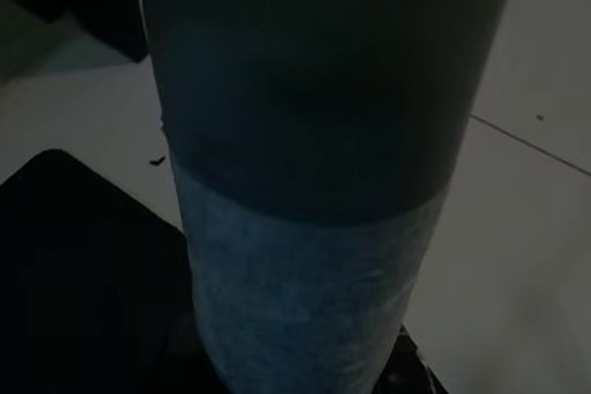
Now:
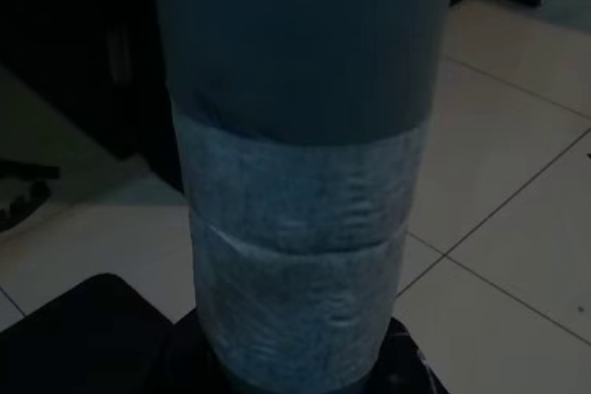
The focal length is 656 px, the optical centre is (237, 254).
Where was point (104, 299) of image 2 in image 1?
[53, 179]
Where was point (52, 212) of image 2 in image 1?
out of view
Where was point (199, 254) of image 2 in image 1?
on the gripper
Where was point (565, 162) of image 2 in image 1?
out of view
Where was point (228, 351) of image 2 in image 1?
on the gripper
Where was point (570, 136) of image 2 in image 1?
out of view
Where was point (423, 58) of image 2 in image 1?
on the gripper
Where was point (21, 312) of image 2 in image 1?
out of view
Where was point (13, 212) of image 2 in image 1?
out of view
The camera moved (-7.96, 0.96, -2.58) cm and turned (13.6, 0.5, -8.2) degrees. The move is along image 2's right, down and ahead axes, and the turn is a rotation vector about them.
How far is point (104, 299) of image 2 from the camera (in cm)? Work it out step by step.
In image 1: (53, 179)
Lens distortion: small
Without the rotation = (53, 179) rotated by (-13.6, -0.5, 8.2) degrees = (49, 309)
Parallax in x = 49 − 104 = -55 px
Pixels from centre = 49 − 237 = -188 px
Depth = (focal length × move right − pixels from centre × move ahead) / parallax = (656 × (-7.96) − (-188) × (-2.58)) / (-55) = (-5221.76 − 485.04) / (-55) = -5706.8 / (-55) = 103.8 cm
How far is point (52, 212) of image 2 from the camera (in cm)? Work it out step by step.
In image 1: out of view, so can't triangulate
Depth ≈ 116.6 cm
